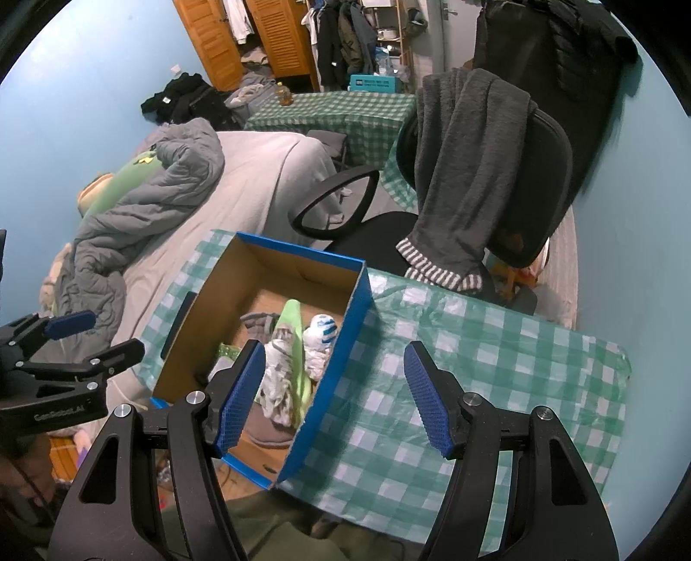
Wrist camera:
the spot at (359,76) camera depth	155.4 centimetres.
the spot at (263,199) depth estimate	103.1 centimetres.
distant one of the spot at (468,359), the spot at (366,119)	The spot at (366,119).
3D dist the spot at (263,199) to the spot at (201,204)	32.4 centimetres.
